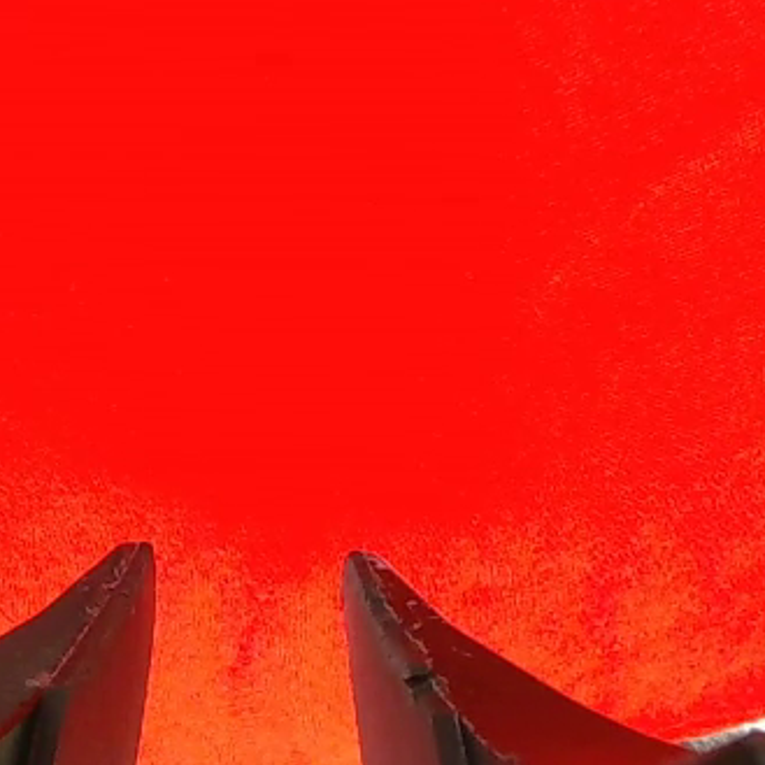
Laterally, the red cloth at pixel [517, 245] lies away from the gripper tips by 0.039 metres right.
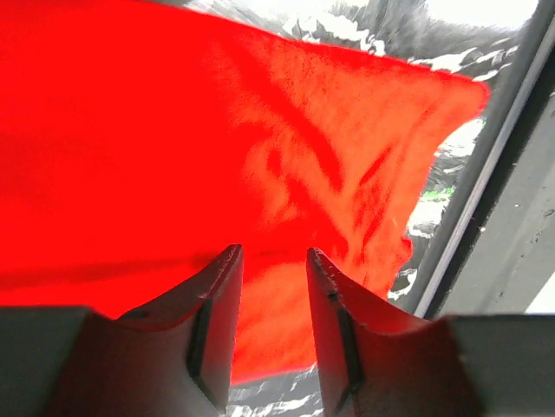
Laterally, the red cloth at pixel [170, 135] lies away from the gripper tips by 0.043 metres left.
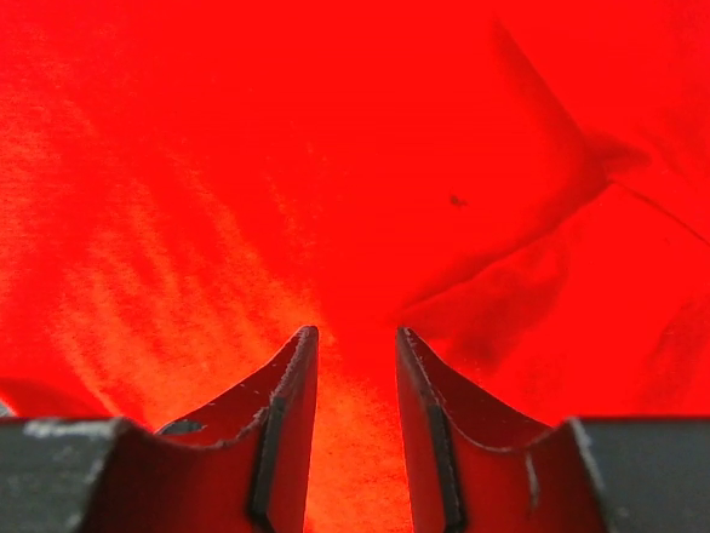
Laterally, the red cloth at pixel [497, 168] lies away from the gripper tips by 0.041 metres right.
